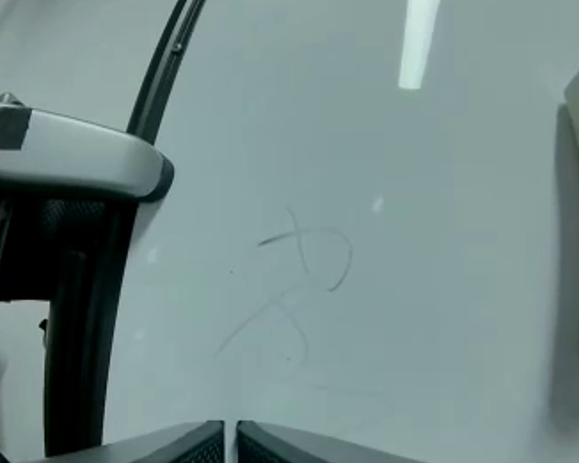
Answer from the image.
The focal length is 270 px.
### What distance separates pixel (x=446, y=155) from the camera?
127 mm

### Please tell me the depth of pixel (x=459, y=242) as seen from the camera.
116 mm

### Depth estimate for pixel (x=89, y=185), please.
83 mm

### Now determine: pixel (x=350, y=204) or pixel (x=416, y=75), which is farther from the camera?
pixel (x=416, y=75)

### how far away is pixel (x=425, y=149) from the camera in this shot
127 mm

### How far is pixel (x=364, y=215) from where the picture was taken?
118 mm

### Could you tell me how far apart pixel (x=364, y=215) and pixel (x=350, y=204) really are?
8 mm

